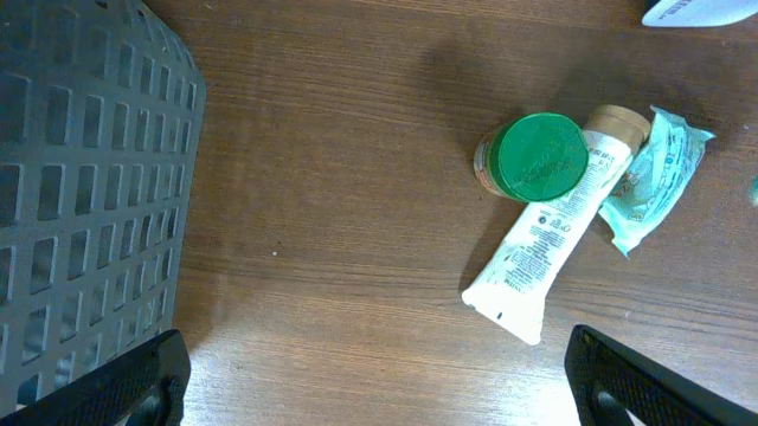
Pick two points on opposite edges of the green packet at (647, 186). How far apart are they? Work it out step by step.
Actual size ≈ 11.7 cm
Edges: (615, 246), (684, 120)
Apparent size = √((684 - 615)² + (246 - 120)²) = 144 px
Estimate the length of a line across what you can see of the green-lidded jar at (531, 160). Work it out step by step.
Actual size ≈ 6.1 cm
Edges: (518, 120), (544, 200)
Apparent size = √((544 - 518)² + (200 - 120)²) = 84 px
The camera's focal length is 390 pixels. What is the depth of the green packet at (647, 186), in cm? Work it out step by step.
Distance = focal length · actual size / apparent size = 390 · 11.7 / 144 = 31.7 cm
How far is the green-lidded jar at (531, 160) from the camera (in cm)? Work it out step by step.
Distance = focal length · actual size / apparent size = 390 · 6.1 / 84 = 28.3 cm
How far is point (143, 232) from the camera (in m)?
0.280
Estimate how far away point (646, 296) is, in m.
0.371
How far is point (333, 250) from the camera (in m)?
0.372
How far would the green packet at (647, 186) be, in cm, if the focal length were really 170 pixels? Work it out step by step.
Distance = focal length · actual size / apparent size = 170 · 11.7 / 144 = 13.8 cm
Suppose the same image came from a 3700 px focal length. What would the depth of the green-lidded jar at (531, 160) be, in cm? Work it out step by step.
Distance = focal length · actual size / apparent size = 3700 · 6.1 / 84 = 268.7 cm
